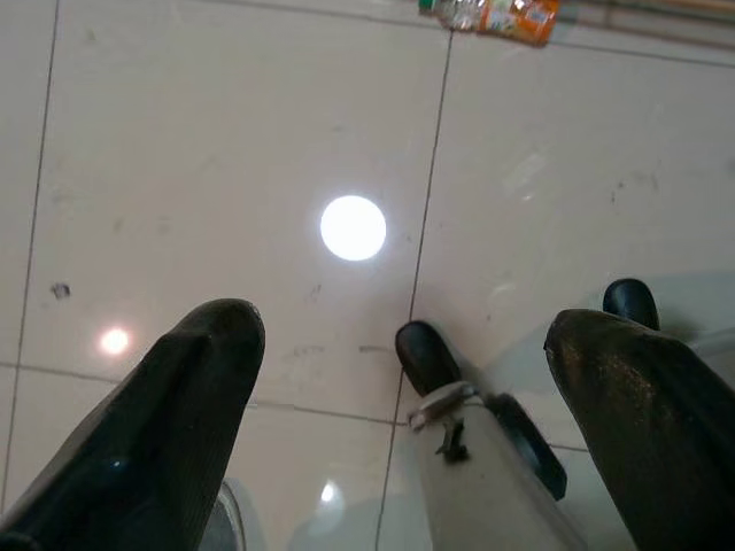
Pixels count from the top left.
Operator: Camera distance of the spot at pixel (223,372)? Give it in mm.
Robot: ~81 mm
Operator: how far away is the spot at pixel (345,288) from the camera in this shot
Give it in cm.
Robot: ~68.4 cm
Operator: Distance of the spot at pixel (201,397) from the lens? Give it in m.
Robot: ~0.072 m
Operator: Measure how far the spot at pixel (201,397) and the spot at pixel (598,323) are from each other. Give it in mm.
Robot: ~72 mm
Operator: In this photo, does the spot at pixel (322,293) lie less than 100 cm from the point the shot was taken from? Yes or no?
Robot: Yes
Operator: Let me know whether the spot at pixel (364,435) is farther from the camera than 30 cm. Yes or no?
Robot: Yes
